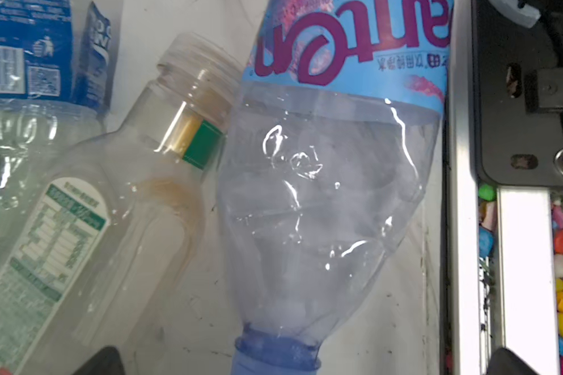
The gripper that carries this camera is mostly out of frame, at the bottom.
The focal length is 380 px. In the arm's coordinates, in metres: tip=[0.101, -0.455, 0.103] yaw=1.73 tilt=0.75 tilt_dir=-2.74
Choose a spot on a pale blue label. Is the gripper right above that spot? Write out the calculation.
Pale blue label: pixel (355, 75)
Going straight down, the gripper lands at: (339, 333)
Error right in the picture ≈ 0.012 m
Error up in the picture ≈ 0.084 m
Picture right, in the arm's axes = (cos(yaw), sin(yaw)) = (cos(1.73), sin(1.73)) = (-0.159, 0.987)
Picture up, in the arm's axes = (-sin(yaw), cos(yaw)) = (-0.987, -0.159)
Move = error right × picture right + error up × picture up = 0.012 × (-0.159, 0.987) + 0.084 × (-0.987, -0.159) = (-0.085, -0.002) m
Target = tip + move = (0.101, -0.455) + (-0.085, -0.002) = (0.016, -0.457) m
Length of the move = √((-0.085)² + (-0.002)²) = 0.085 m
Lined up (within 0.02 m)? 0.085 ≥ 0.02, so no
